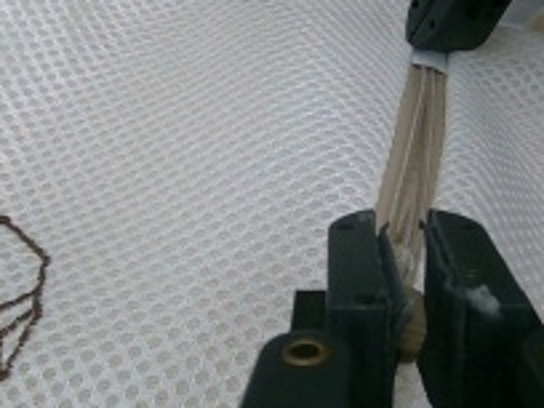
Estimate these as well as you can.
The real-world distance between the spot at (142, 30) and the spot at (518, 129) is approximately five inches.
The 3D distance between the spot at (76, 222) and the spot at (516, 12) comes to six inches.
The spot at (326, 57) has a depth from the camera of eight inches.
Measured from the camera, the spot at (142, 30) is eight inches away.
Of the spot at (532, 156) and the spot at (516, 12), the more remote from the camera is the spot at (516, 12).
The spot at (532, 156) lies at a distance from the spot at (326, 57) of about three inches.
